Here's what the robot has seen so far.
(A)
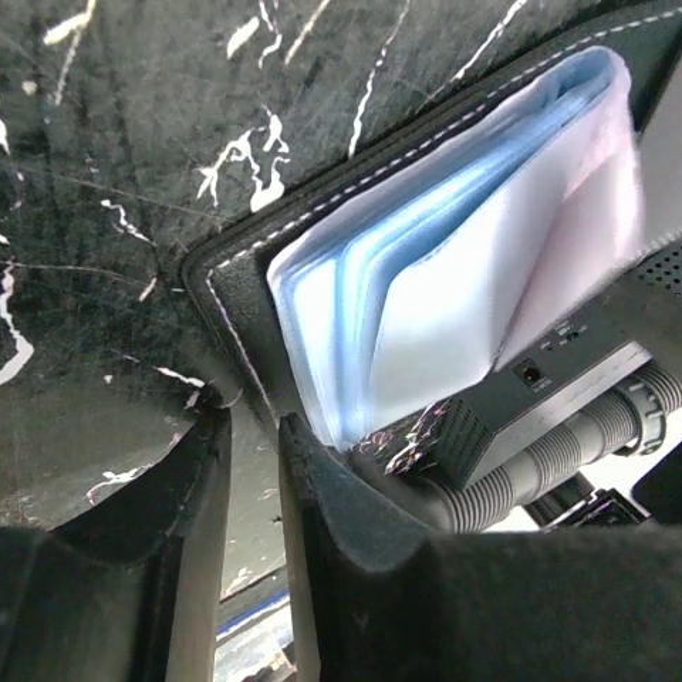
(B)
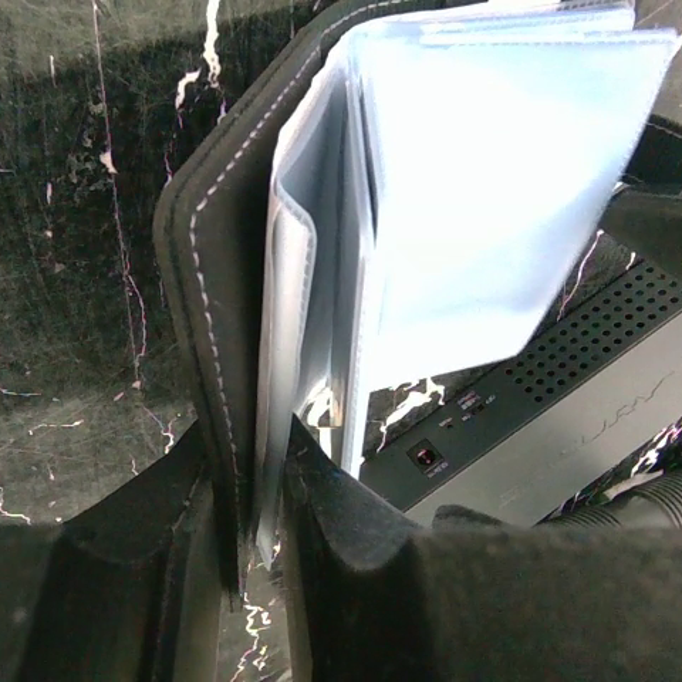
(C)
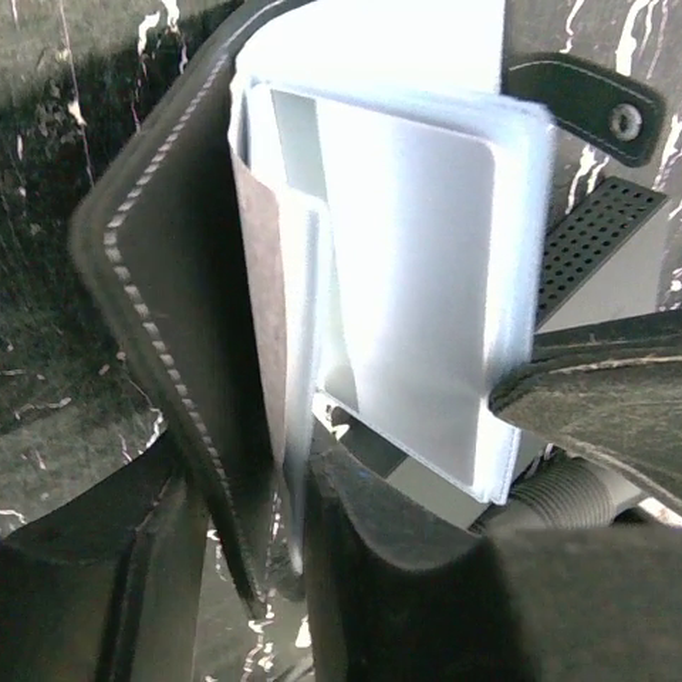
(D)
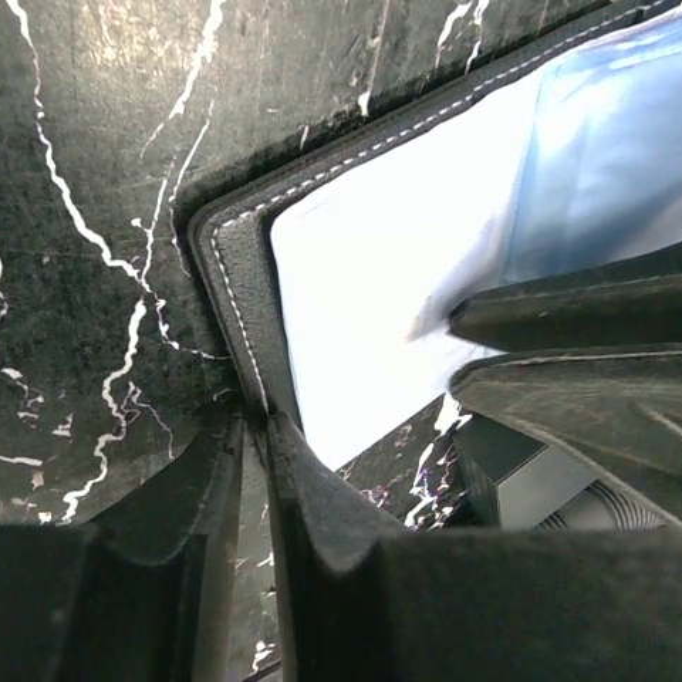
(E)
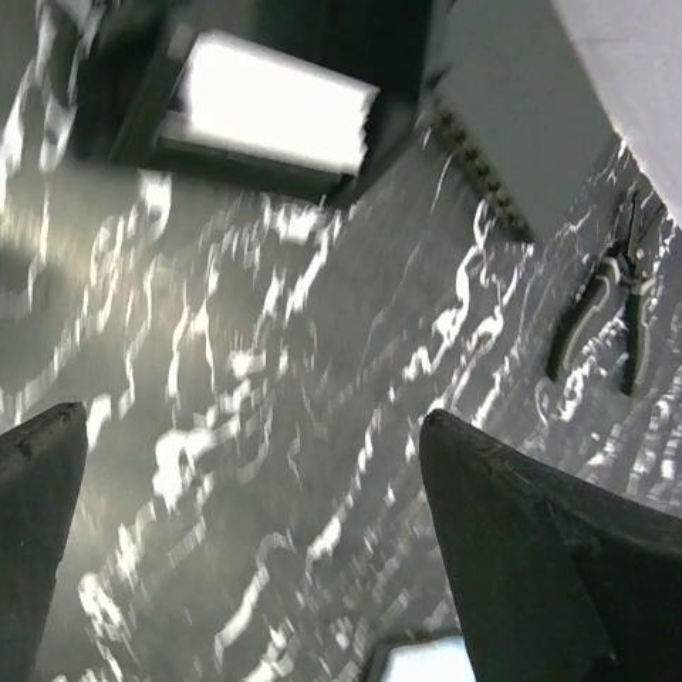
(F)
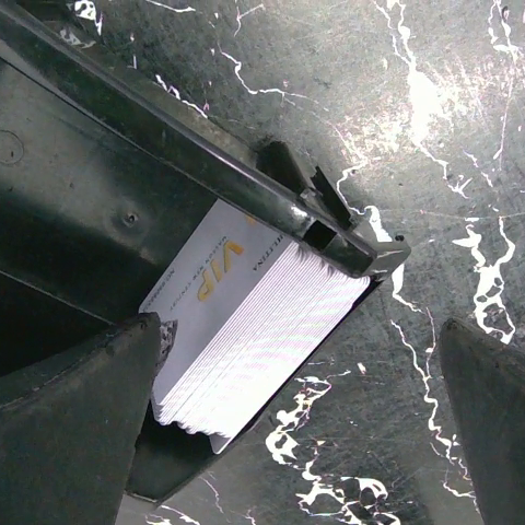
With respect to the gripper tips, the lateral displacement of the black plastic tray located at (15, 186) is 4.2 inches to the left.
